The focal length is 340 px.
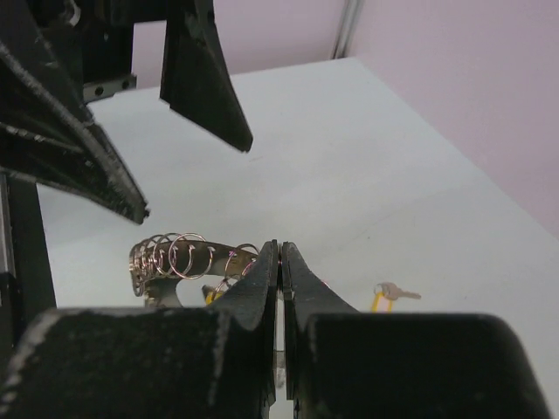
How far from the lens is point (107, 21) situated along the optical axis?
179 millimetres

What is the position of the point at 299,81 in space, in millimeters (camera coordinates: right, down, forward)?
(34, -281, 737)

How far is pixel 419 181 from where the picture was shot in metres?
0.60

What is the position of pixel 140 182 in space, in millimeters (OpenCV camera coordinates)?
(-213, -44, 506)

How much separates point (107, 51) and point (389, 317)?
0.740 ft

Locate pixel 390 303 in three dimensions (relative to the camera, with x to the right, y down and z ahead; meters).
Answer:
(0.139, 0.119, 0.440)

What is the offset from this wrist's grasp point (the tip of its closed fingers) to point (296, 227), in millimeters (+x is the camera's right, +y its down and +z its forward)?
(20, 6, 347)

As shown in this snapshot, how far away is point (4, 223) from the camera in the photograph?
0.43 metres

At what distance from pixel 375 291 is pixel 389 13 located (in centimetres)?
59.5

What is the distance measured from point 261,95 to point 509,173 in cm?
48.1

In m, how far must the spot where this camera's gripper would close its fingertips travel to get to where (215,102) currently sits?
0.12

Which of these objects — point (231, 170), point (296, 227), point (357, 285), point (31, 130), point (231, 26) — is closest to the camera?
point (31, 130)

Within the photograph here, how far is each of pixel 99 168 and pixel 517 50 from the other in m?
0.63

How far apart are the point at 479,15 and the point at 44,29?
25.27 inches

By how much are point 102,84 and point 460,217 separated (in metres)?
0.54

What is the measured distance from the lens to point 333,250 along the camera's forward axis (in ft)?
1.58

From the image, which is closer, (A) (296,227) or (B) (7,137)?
(B) (7,137)

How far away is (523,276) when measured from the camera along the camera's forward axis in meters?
0.50

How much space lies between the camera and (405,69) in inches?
28.45

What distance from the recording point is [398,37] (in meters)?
0.71

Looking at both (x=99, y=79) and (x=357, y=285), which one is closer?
(x=99, y=79)

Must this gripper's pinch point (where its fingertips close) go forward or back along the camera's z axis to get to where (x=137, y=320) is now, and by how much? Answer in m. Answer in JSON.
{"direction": "back", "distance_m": 0.115}

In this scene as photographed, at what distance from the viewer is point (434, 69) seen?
0.66 meters

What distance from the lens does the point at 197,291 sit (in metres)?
0.41

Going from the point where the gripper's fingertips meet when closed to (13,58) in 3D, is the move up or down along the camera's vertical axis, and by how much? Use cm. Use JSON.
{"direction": "up", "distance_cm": 7.1}

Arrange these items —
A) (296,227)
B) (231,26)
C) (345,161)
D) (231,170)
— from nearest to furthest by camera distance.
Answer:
1. (296,227)
2. (231,170)
3. (345,161)
4. (231,26)

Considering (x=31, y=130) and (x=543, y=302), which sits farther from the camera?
(x=543, y=302)
